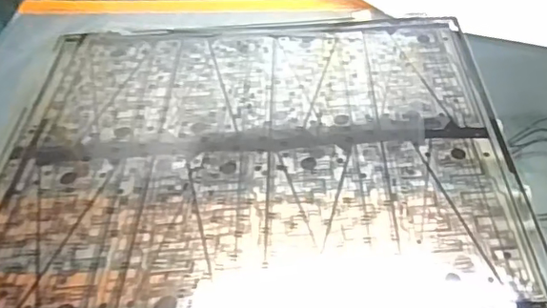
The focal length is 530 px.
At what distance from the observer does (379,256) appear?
15.30 inches

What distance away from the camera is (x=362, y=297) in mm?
370

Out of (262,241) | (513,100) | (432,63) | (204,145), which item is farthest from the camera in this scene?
(513,100)

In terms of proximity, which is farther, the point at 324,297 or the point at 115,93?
the point at 115,93

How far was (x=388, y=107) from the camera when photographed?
494 mm

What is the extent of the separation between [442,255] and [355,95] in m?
0.186

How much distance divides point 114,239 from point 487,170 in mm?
298

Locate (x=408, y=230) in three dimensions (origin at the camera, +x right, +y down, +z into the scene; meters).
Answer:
(0.103, 0.058, 0.400)

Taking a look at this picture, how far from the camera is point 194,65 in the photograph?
564 millimetres

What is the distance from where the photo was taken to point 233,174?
1.502 ft

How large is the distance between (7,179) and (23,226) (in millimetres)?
57

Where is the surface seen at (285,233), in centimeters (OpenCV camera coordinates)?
(1.1, 5.9, 41.3)

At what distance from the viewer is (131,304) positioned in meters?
0.390

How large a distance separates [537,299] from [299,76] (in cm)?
30.0

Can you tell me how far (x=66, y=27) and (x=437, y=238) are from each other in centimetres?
47.1

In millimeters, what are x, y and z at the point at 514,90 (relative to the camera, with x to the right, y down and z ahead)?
(361, -94, 754)

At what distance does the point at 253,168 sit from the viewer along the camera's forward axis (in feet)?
1.511

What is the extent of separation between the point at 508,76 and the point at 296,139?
0.444 m

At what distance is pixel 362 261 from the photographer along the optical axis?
0.388m

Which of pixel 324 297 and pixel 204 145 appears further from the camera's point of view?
pixel 204 145

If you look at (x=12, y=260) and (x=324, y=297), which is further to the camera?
(x=12, y=260)

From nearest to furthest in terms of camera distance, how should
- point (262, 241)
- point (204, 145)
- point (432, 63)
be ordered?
point (262, 241)
point (204, 145)
point (432, 63)

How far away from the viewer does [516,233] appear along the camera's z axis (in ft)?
1.277
